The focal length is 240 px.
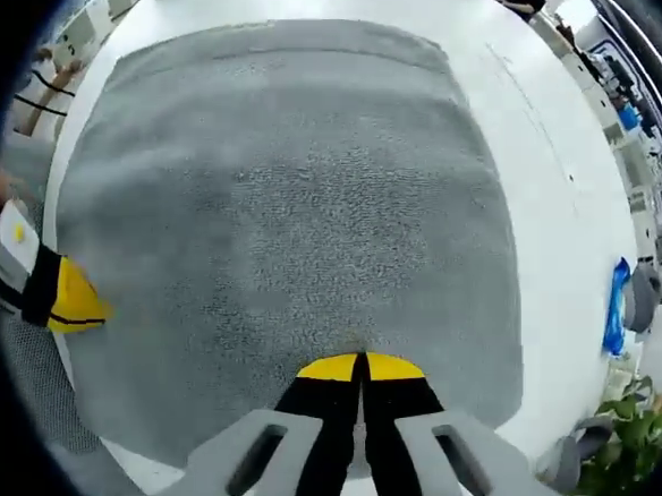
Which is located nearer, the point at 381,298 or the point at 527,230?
the point at 381,298

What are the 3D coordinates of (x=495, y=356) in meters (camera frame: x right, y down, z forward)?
(0.117, 0.080, 0.130)

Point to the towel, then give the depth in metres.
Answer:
(283, 221), 0.115 metres

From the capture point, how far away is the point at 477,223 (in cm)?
13.8

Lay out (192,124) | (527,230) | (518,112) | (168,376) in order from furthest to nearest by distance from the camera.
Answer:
1. (518,112)
2. (527,230)
3. (192,124)
4. (168,376)

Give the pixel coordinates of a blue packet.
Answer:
[616,308]

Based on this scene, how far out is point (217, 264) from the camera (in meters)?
0.11

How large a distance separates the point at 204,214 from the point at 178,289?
1.62 inches

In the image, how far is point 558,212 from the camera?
164 millimetres

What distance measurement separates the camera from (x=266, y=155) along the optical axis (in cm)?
11.9

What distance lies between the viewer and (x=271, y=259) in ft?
0.37

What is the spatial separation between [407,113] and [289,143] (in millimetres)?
83

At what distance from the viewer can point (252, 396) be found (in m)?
0.10

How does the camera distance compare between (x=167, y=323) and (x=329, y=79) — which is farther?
(x=329, y=79)

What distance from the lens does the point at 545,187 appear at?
0.17m

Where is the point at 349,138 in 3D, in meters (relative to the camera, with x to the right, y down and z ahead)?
(0.010, -0.062, 0.126)

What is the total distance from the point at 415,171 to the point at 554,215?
0.18 metres

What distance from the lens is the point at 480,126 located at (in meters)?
0.16

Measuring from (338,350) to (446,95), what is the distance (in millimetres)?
204
